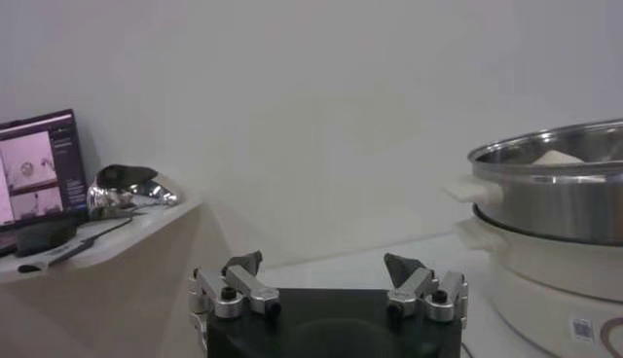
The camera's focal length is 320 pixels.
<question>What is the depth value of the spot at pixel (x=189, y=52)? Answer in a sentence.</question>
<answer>The depth is 70 cm.</answer>
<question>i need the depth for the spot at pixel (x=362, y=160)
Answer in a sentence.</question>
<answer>It's roughly 72 cm from the lens.</answer>
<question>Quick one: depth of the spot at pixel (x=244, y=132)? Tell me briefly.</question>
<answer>Roughly 72 cm from the viewpoint.</answer>
